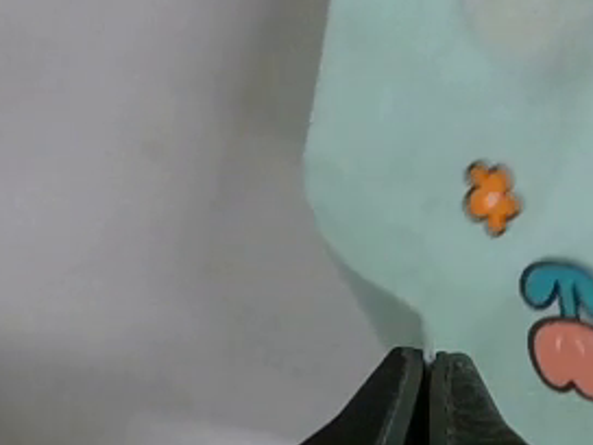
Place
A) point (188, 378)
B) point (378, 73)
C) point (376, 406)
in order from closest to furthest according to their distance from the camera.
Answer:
point (376, 406) < point (378, 73) < point (188, 378)

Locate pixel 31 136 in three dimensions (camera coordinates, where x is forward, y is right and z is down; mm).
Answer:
(248, -70, -23)

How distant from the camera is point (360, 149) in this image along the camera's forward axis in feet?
0.780

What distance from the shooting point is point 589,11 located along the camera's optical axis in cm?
22.5

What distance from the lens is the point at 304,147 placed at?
0.255 m

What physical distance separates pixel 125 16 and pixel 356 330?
0.360 ft

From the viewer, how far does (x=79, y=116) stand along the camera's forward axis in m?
0.249

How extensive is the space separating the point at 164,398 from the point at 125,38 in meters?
0.101

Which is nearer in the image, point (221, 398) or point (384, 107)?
point (384, 107)

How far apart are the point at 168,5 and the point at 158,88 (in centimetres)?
2.3

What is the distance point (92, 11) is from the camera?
24.9 centimetres

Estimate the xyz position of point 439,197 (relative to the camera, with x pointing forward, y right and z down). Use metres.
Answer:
(0.237, 0.040, -0.007)

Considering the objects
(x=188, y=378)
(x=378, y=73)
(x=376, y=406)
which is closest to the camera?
(x=376, y=406)

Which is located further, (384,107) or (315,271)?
(315,271)

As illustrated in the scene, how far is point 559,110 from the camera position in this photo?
230 mm

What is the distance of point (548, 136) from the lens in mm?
231

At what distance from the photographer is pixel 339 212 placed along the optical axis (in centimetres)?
24.1

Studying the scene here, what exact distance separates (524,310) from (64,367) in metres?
0.130

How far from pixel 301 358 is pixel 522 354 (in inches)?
2.58

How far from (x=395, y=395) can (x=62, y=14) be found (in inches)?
6.74

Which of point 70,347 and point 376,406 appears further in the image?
point 70,347

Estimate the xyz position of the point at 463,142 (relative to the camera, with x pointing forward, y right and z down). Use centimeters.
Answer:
(23.4, 4.6, -2.2)

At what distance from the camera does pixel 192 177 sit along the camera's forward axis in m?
0.253
